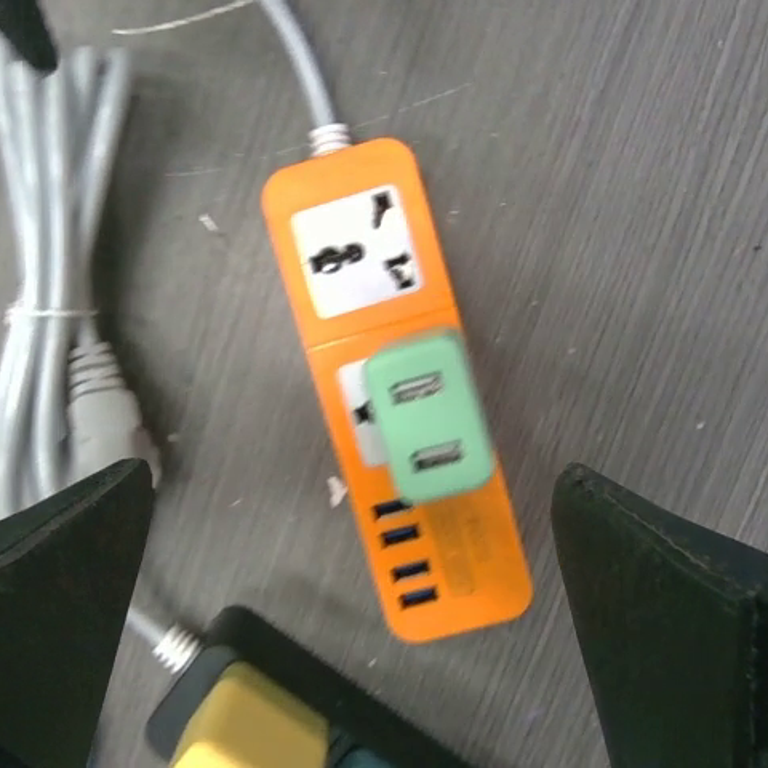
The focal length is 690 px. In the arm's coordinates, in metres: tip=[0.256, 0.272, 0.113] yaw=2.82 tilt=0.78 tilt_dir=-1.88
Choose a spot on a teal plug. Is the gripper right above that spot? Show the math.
Teal plug: at (416, 375)
Spot straight below the gripper: (351, 428)
Offset right in the picture: about 0.018 m
Offset up in the picture: about 0.020 m
Picture right, in the arm's axes = (cos(yaw), sin(yaw)) = (cos(2.82), sin(2.82)) = (-0.949, 0.316)
Picture up, in the arm's axes = (-sin(yaw), cos(yaw)) = (-0.316, -0.949)
Move = offset right * picture right + offset up * picture up = 0.018 * (-0.949, 0.316) + 0.020 * (-0.316, -0.949) = (-0.023, -0.013) m
New position = tip + move = (0.256, 0.272) + (-0.023, -0.013) = (0.233, 0.259) m
Length of the move = sqrt((-0.023)^2 + (-0.013)^2) = 0.026 m
Lined up (within 0.02 m)? 0.026 >= 0.02, so no
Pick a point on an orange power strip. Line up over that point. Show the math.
Orange power strip: at (346, 204)
Spot straight below the gripper: (351, 428)
Offset right in the picture: about -0.001 m
Offset up in the picture: about 0.069 m
Picture right, in the arm's axes = (cos(yaw), sin(yaw)) = (cos(2.82), sin(2.82)) = (-0.949, 0.316)
Picture up, in the arm's axes = (-sin(yaw), cos(yaw)) = (-0.316, -0.949)
Move = offset right * picture right + offset up * picture up = -0.001 * (-0.949, 0.316) + 0.069 * (-0.316, -0.949) = (-0.021, -0.066) m
New position = tip + move = (0.256, 0.272) + (-0.021, -0.066) = (0.235, 0.206) m
Length of the move = sqrt((-0.021)^2 + (-0.066)^2) = 0.069 m
Lined up before moving (within 0.02 m)? 0.069 >= 0.02, so no
